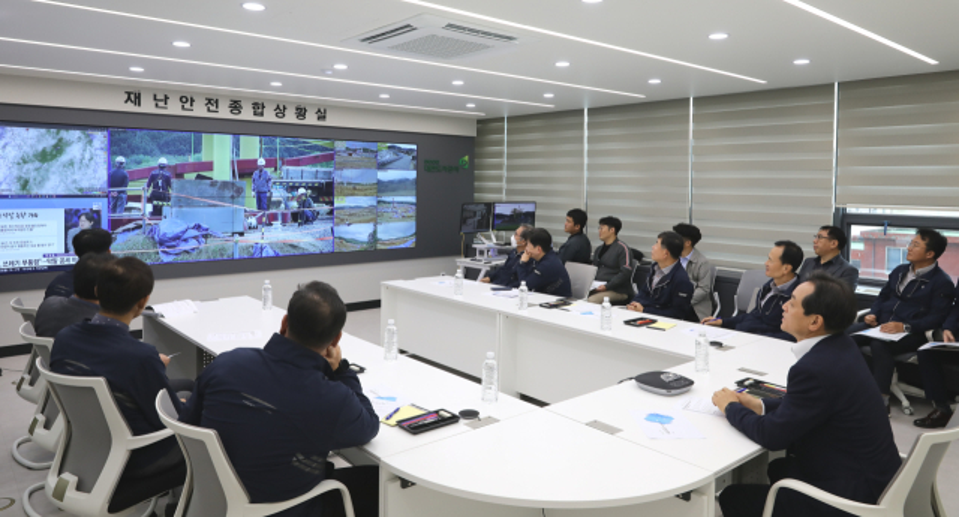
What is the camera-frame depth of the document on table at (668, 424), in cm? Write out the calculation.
Edges: (634, 413), (703, 437)
Real span parallel to the image plane ≈ 28.3 cm
Span in pixels = √((703 - 634)² + (437 - 413)²) = 73 px
Focal length ≈ 620 px
Depth = focal length · real span / span in pixels = 620 · 28.3 / 73 = 240.4 cm
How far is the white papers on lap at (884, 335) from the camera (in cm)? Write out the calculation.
Edges: (853, 334), (908, 332)
Real span parallel to the image plane ≈ 40.9 cm
Span in pixels = √((908 - 853)² + (334 - 332)²) = 55 px
Depth = focal length · real span / span in pixels = 620 · 40.9 / 55 = 461.1 cm
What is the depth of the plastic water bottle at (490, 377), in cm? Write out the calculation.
Edges: (490, 351), (490, 403)
Real span parallel to the image plane ≈ 21.8 cm
Span in pixels = 403 - 351 = 52 px
Depth = focal length · real span / span in pixels = 620 · 21.8 / 52 = 259.9 cm
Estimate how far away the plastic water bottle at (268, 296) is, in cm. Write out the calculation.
Edges: (267, 279), (267, 309)
Real span parallel to the image plane ≈ 22.9 cm
Span in pixels = 309 - 279 = 30 px
Depth = focal length · real span / span in pixels = 620 · 22.9 / 30 = 473.3 cm
